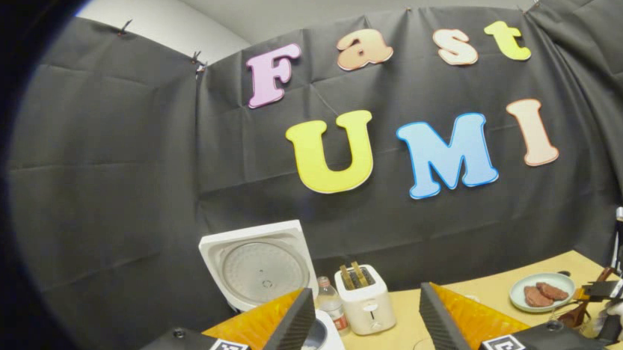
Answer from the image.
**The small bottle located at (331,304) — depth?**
approximately 59.1 cm

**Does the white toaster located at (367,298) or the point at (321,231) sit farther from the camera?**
the point at (321,231)

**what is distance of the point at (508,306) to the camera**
approximately 39.0 cm

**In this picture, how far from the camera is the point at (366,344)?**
approximately 49.0 cm

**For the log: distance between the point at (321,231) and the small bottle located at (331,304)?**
approximately 39.8 cm

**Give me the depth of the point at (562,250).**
approximately 55.4 cm

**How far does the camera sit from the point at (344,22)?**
approximately 100.0 cm

